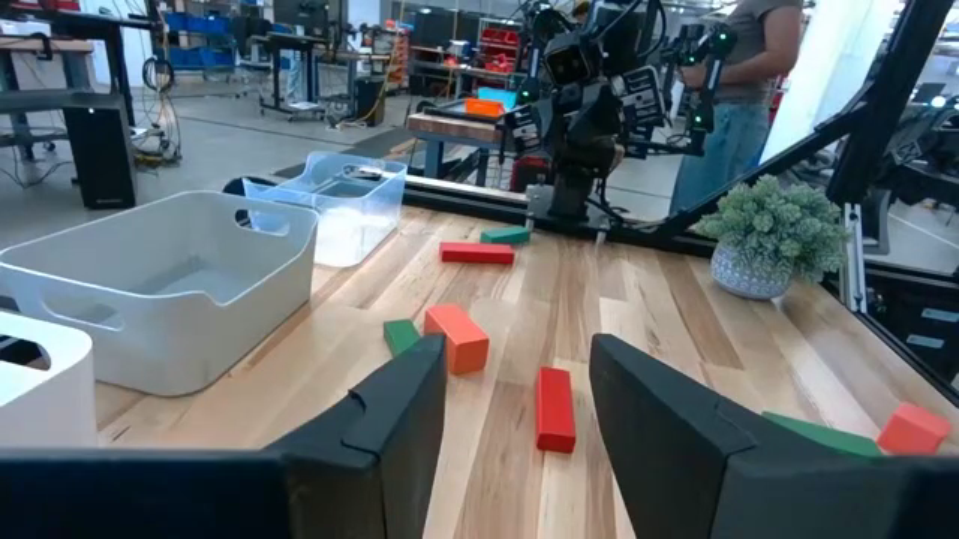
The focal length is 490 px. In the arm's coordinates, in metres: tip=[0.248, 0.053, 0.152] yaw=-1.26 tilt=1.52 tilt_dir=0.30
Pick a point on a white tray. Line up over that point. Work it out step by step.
White tray: at (171, 309)
Spot straight below the gripper: below the image
Gap right in the image ≈ -0.186 m
Gap up in the image ≈ 0.163 m
Image right, in the arm's axes = (cos(yaw), sin(yaw)) = (cos(-1.26), sin(-1.26)) = (0.306, -0.952)
Image up, in the arm's axes = (-sin(yaw), cos(yaw)) = (0.952, 0.306)
Move = gap right · image right + gap up · image up = -0.186 · (0.306, -0.952) + 0.163 · (0.952, 0.306) = (0.098, 0.227) m
Target = tip + move = (0.248, 0.053) + (0.098, 0.227) = (0.346, 0.280) m
Length of the move = √(0.098² + 0.227²) = 0.247 m
Lined up already (within 0.02 m)? 0.247 ≥ 0.02, so no
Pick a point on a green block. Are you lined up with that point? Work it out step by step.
Green block: at (844, 439)
Spot straight below the gripper: below the image
Gap right in the image ≈ 0.268 m
Gap up in the image ≈ 0.178 m
Image right, in the arm's axes = (cos(yaw), sin(yaw)) = (cos(-1.26), sin(-1.26)) = (0.306, -0.952)
Image up, in the arm's axes = (-sin(yaw), cos(yaw)) = (0.952, 0.306)
Move = gap right · image right + gap up · image up = 0.268 · (0.306, -0.952) + 0.178 · (0.952, 0.306) = (0.251, -0.201) m
Target = tip + move = (0.248, 0.053) + (0.251, -0.201) = (0.499, -0.148) m
Length of the move = √(0.251² + (-0.201)²) = 0.322 m
Lined up (within 0.02 m)? 0.322 ≥ 0.02, so no
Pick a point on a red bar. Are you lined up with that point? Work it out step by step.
Red bar: at (555, 390)
Spot straight below the gripper: below the image
Gap right in the image ≈ 0.061 m
Gap up in the image ≈ 0.202 m
Image right, in the arm's axes = (cos(yaw), sin(yaw)) = (cos(-1.26), sin(-1.26)) = (0.306, -0.952)
Image up, in the arm's axes = (-sin(yaw), cos(yaw)) = (0.952, 0.306)
Move = gap right · image right + gap up · image up = 0.061 · (0.306, -0.952) + 0.202 · (0.952, 0.306) = (0.211, 0.004) m
Target = tip + move = (0.248, 0.053) + (0.211, 0.004) = (0.459, 0.057) m
Length of the move = √(0.211² + 0.004²) = 0.211 m
Lined up (within 0.02 m)? 0.211 ≥ 0.02, so no
